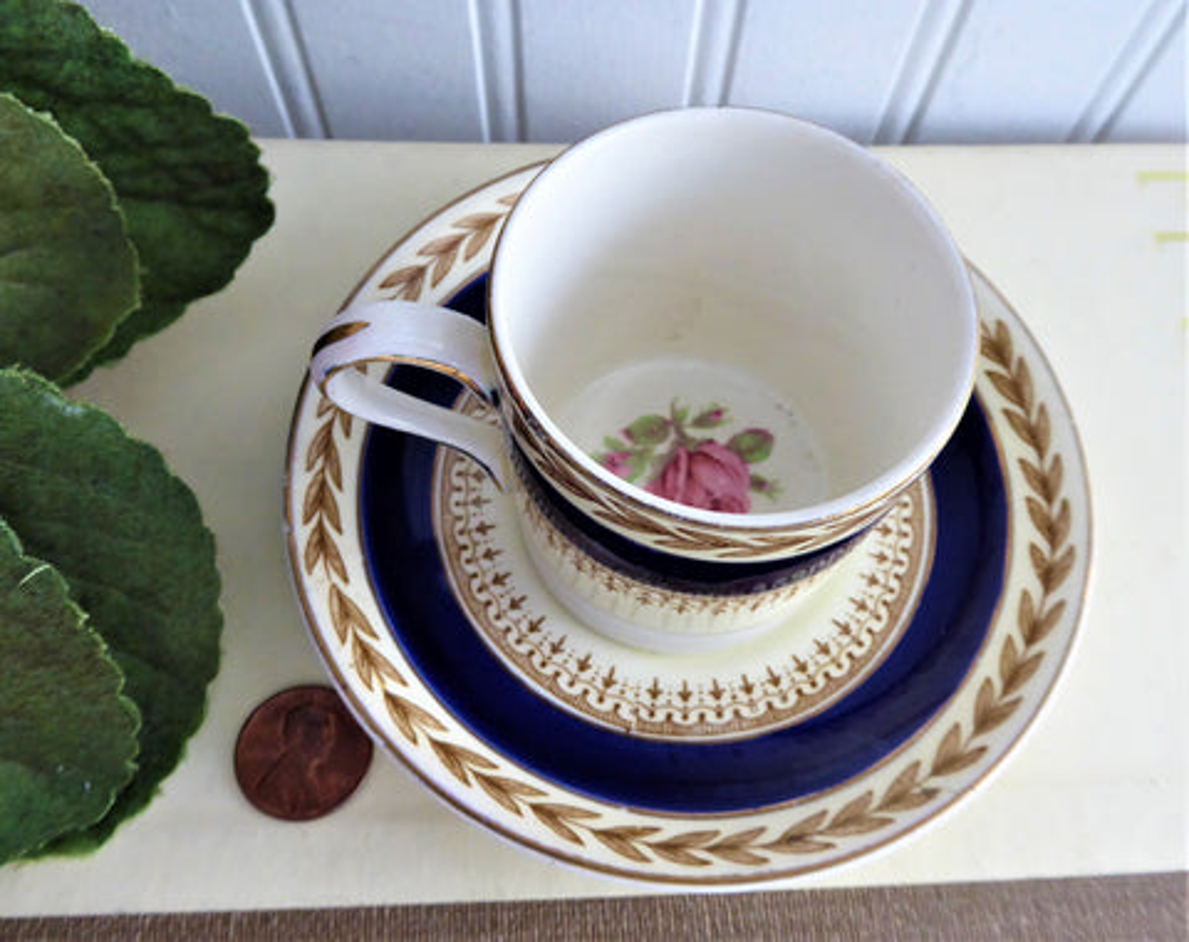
**Guess how far the point at (964, 115) is from the lens. Give it in m.**
0.262 m or so.

**How far is the cup handle at (414, 350) to the copper coin at (300, 754)? Give it in m.**
Approximately 0.062 m.

**Which one is deeper in the image, the cup handle or the copper coin?**
The copper coin, by depth.

